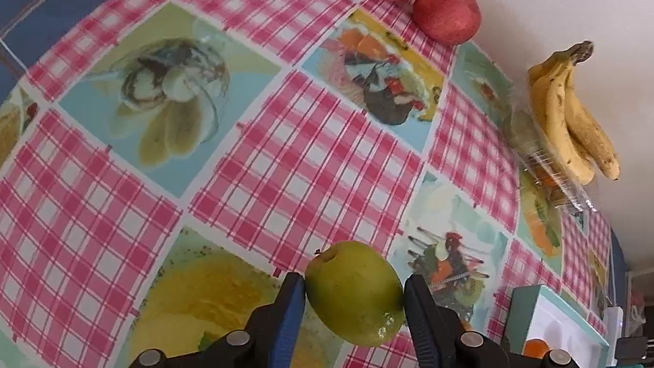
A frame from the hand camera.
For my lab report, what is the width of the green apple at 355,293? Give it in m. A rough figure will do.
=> I'd estimate 0.03 m.
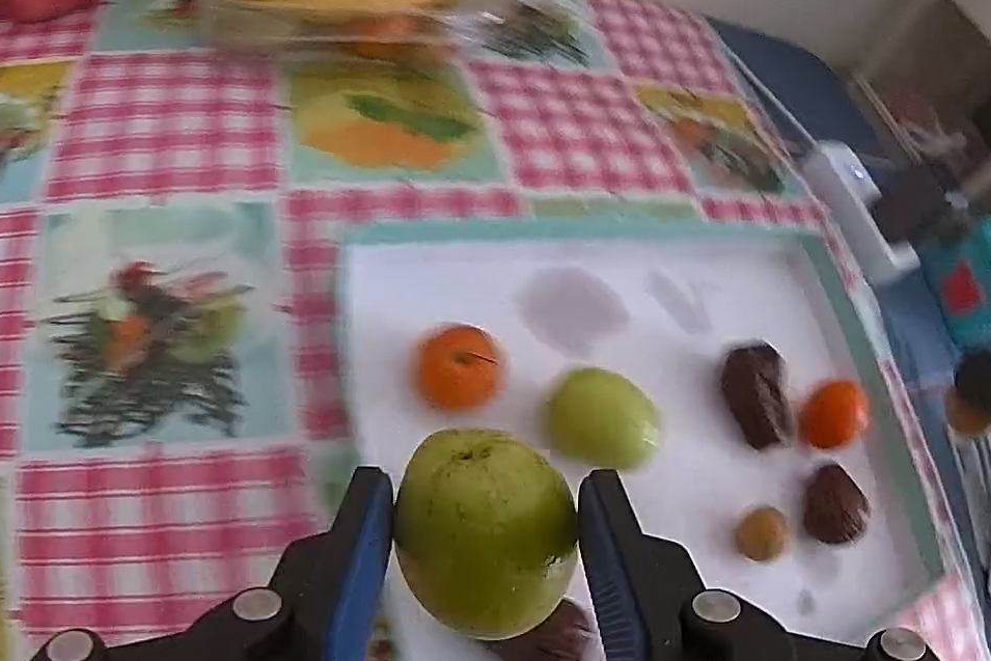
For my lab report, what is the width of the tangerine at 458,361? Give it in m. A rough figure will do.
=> I'd estimate 0.03 m.
